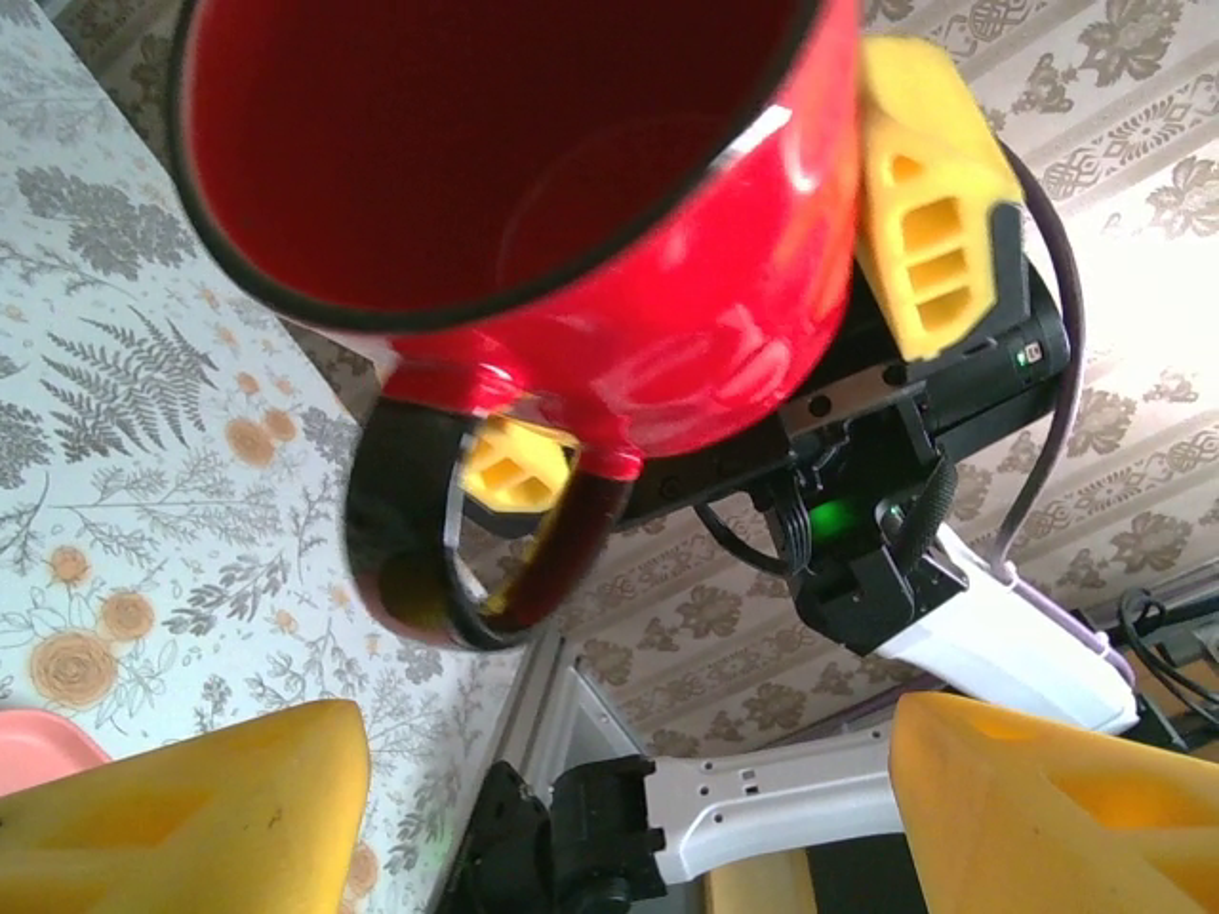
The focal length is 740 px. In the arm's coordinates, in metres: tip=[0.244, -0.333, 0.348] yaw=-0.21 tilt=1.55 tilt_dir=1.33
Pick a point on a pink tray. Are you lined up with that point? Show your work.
Pink tray: pixel (44, 747)
Going straight down, the gripper lands: below the picture
Offset right in the picture: about 0.004 m
Offset up in the picture: about 0.162 m
Picture right, in the arm's axes = (cos(yaw), sin(yaw)) = (cos(-0.21), sin(-0.21)) = (0.978, -0.208)
Picture up, in the arm's axes = (-sin(yaw), cos(yaw)) = (0.208, 0.978)
Move = offset right * picture right + offset up * picture up = 0.004 * (0.978, -0.208) + 0.162 * (0.208, 0.978) = (0.038, 0.158) m
Goal = tip + move = (0.244, -0.333) + (0.038, 0.158) = (0.282, -0.175) m
Distance to move = sqrt(0.038^2 + 0.158^2) = 0.163 m
Lined up (within 0.02 m)? 0.163 >= 0.02, so no
